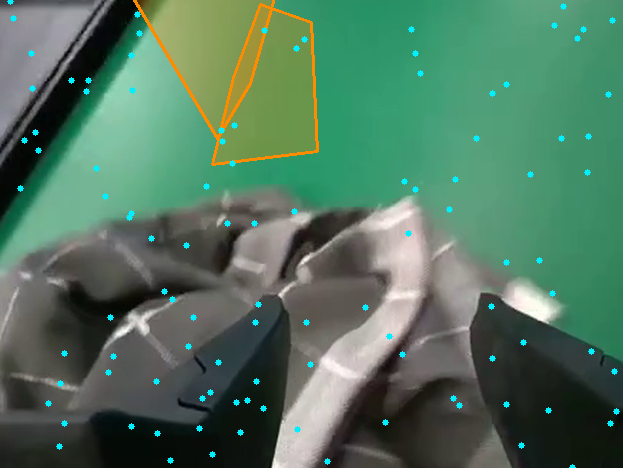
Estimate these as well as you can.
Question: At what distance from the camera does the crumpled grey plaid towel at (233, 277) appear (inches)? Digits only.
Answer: 7.7

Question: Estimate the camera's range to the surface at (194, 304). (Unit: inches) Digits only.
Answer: 6.5

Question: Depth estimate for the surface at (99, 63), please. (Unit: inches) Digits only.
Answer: 14.2

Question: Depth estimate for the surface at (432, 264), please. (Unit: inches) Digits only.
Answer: 7.2

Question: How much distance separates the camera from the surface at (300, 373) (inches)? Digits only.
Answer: 6.4

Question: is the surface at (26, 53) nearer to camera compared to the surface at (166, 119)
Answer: no

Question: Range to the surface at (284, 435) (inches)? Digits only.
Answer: 5.7

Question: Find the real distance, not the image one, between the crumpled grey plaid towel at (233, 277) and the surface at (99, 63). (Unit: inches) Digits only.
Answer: 10.1

